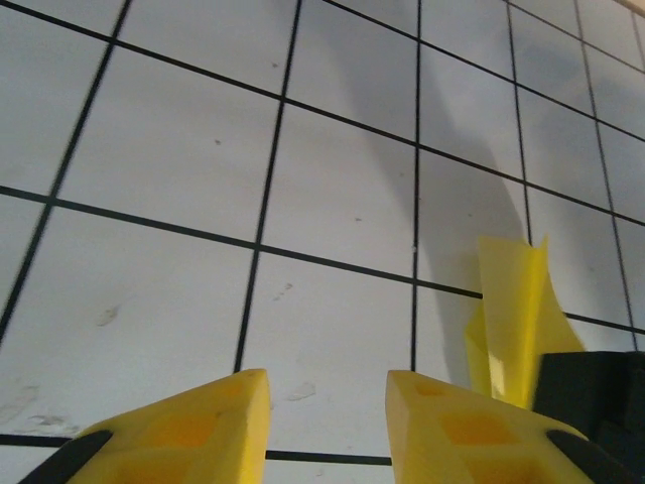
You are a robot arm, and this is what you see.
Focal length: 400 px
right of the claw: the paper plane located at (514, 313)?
yes
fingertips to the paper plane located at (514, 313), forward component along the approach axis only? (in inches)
~5.6 in
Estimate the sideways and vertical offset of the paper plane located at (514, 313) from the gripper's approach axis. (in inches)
4.9 in right, 3.2 in down
